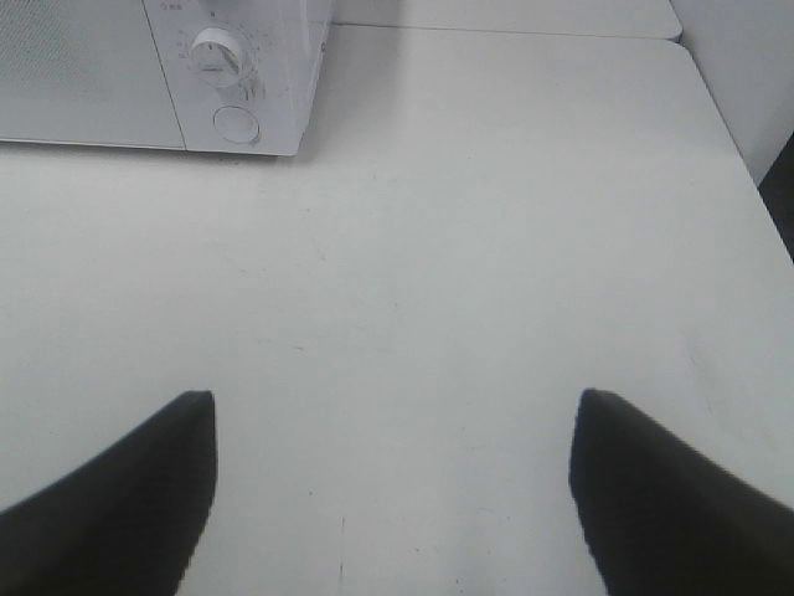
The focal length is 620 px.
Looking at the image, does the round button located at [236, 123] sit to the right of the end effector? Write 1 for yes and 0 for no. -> 0
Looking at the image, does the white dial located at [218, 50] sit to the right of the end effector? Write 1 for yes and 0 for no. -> 0
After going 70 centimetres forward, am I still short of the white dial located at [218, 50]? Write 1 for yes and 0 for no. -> 0
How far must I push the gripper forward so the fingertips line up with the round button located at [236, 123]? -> 405 millimetres.
